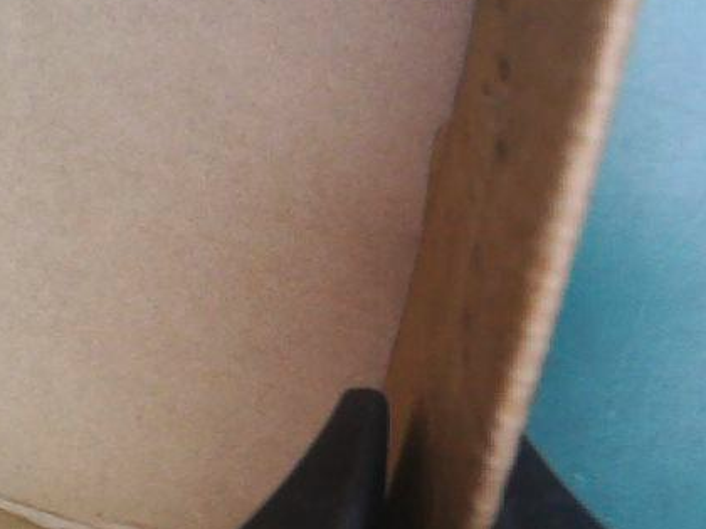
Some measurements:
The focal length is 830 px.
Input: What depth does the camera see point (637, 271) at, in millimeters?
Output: 175
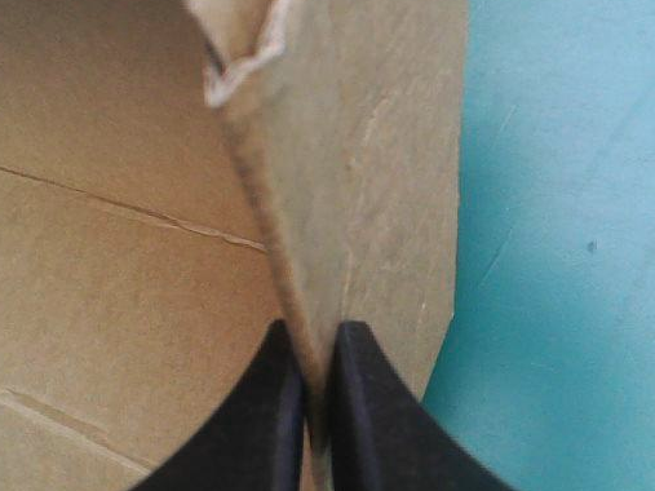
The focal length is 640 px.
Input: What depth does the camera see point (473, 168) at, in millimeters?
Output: 283
